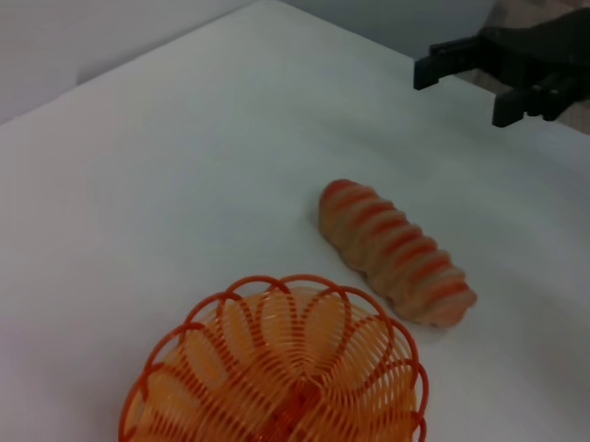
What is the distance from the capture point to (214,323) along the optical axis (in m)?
0.290

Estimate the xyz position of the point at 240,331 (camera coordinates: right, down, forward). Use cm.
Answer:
(-2.6, 5.8, 30.5)

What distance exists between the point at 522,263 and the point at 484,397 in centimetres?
15.5

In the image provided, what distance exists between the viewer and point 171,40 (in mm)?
612

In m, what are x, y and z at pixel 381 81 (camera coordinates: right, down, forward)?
(0.110, -0.171, 0.673)

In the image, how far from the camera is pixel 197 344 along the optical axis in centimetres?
28.1

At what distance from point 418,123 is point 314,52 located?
16.3 centimetres

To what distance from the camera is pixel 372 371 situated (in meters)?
0.316

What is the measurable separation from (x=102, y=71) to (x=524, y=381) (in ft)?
1.434

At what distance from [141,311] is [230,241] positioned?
8.9cm

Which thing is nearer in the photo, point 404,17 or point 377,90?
point 377,90

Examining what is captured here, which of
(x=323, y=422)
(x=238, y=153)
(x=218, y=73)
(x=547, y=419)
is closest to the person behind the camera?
(x=323, y=422)

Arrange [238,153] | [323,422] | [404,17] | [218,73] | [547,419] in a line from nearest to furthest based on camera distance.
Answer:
[323,422] → [547,419] → [238,153] → [218,73] → [404,17]

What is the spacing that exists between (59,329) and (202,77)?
0.329 meters

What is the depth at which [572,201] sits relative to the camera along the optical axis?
569 mm

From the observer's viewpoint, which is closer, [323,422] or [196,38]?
[323,422]

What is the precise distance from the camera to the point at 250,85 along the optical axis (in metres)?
0.582

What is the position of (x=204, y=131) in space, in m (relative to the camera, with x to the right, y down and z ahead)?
(-0.075, -0.083, 0.498)

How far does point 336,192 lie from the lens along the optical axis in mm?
422

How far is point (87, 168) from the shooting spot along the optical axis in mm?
422

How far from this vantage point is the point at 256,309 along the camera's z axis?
31.1 cm

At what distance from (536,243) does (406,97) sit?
0.244m

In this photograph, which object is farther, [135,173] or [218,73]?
[218,73]
